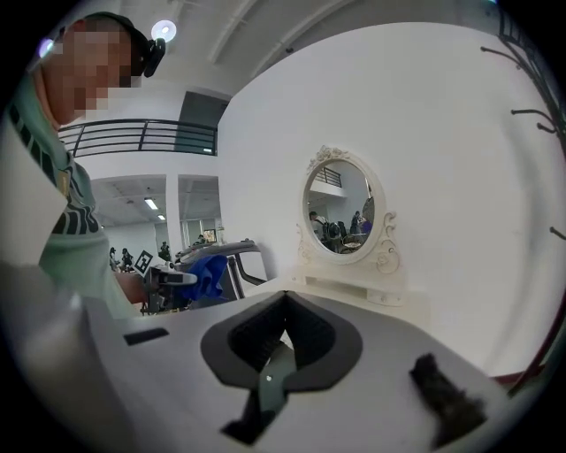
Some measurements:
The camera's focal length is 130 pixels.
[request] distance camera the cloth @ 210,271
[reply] Roughly 0.285m from the viewpoint.
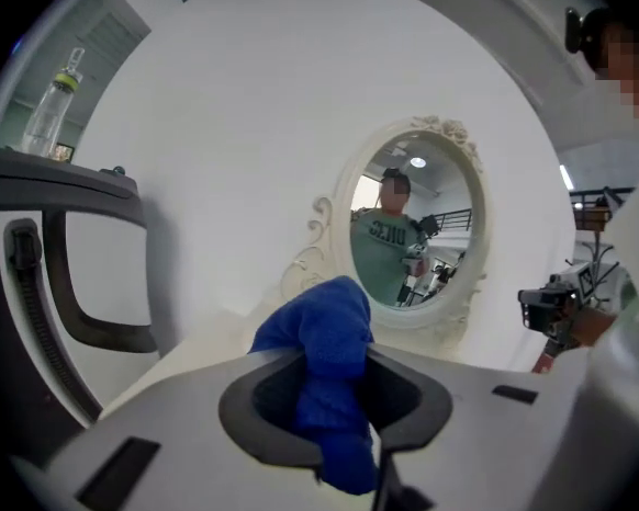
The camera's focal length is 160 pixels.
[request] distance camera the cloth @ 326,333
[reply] Roughly 0.091m from the viewpoint.
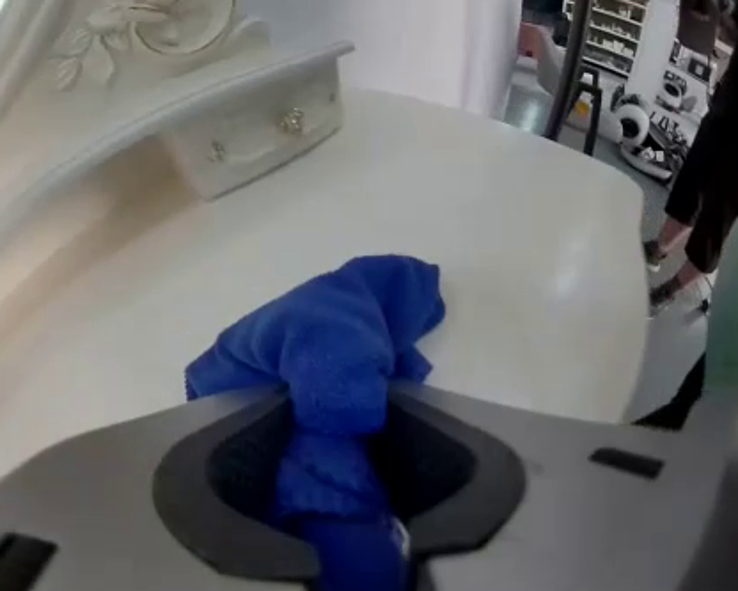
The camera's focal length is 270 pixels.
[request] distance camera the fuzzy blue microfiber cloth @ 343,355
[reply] Roughly 0.094m from the viewpoint.
